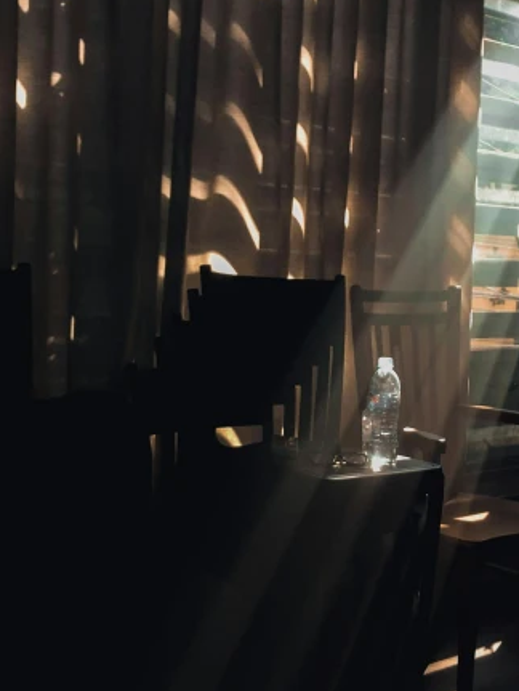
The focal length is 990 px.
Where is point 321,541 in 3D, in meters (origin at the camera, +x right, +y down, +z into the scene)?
(0.13, 0.42, 2.12)

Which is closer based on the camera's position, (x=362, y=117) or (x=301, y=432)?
(x=301, y=432)

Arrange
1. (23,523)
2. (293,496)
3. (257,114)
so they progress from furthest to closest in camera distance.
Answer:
(257,114) > (293,496) > (23,523)

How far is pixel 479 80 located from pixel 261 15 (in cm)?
84

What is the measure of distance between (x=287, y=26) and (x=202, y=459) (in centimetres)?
115

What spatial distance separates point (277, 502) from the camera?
2141mm

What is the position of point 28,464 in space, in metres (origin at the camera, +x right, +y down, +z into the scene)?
(-0.42, 0.22, 1.80)

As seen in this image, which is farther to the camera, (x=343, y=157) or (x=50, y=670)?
(x=343, y=157)

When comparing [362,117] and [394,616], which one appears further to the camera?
[362,117]

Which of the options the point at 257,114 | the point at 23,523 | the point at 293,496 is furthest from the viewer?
the point at 257,114

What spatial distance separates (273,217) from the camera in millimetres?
2611

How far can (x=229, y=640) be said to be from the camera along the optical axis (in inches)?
88.9

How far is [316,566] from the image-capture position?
2.21 m

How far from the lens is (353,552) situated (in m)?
2.18

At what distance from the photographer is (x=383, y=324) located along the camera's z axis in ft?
8.76

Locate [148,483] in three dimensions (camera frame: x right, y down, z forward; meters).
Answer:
(-0.24, 0.29, 2.11)

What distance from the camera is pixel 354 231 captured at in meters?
2.80

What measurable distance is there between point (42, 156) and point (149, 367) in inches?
21.5

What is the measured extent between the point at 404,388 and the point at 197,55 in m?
1.02

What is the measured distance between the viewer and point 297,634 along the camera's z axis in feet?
7.52

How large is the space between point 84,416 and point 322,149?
3.66ft

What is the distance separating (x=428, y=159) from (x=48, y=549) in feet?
5.60

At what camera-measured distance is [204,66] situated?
8.19 feet
